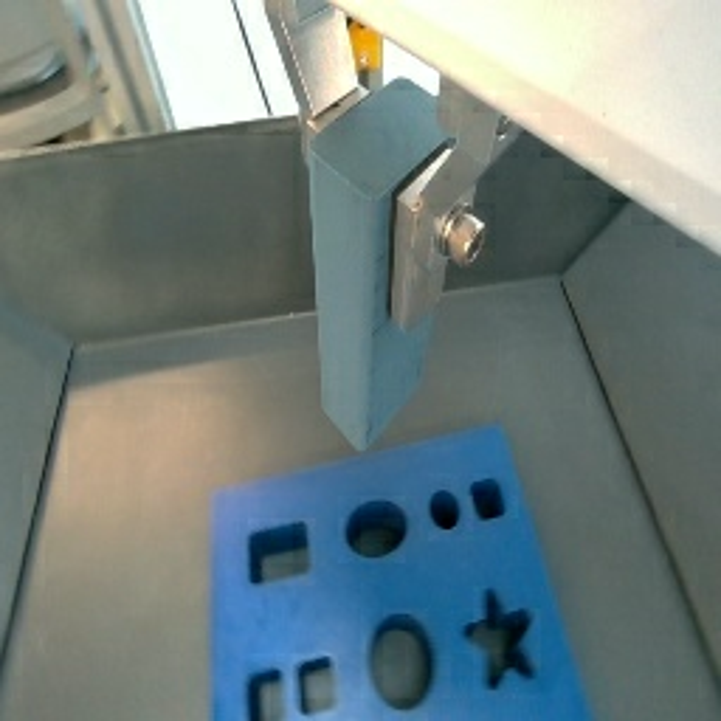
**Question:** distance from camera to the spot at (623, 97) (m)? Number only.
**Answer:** 0.064

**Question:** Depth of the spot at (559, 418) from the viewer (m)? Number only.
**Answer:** 0.402

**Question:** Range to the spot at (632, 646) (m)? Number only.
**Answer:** 0.323

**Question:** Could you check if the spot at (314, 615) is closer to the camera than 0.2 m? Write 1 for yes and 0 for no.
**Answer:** 0

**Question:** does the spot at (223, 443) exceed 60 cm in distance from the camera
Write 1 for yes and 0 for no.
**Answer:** 0

